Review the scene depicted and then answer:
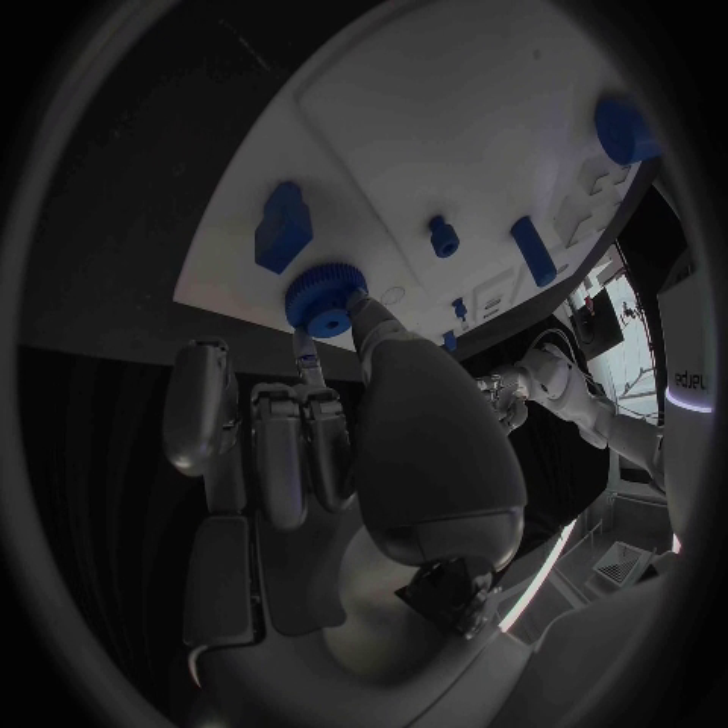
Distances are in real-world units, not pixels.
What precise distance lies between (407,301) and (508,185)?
0.417 feet

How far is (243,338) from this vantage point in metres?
0.181

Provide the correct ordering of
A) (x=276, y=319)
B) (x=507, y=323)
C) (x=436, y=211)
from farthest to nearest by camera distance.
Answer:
(x=507, y=323) > (x=276, y=319) > (x=436, y=211)

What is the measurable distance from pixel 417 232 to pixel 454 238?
0.022 m

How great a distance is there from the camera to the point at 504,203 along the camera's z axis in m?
0.089

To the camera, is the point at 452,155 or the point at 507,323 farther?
the point at 507,323

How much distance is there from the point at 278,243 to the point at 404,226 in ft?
0.207

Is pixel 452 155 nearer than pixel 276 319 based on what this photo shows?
Yes

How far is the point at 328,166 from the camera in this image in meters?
0.069

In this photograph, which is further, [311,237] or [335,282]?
[335,282]

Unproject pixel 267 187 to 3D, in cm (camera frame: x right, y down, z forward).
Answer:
(-3.8, -5.9, 7.0)

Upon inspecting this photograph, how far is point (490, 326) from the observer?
0.408m

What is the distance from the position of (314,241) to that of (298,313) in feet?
0.142

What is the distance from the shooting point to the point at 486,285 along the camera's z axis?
203mm

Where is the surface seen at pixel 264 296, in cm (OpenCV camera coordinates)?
(-6.5, -3.7, 13.2)

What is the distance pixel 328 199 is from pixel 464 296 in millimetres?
200

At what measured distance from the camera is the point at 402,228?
9.5cm

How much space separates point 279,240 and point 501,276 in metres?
0.233

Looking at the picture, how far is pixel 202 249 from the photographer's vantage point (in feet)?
0.262

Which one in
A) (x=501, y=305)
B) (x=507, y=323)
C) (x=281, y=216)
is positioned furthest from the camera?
(x=507, y=323)

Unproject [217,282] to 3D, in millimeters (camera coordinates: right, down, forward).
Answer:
(-86, -39, 104)

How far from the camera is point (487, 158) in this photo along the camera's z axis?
0.064 meters

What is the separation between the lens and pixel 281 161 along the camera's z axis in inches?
2.47
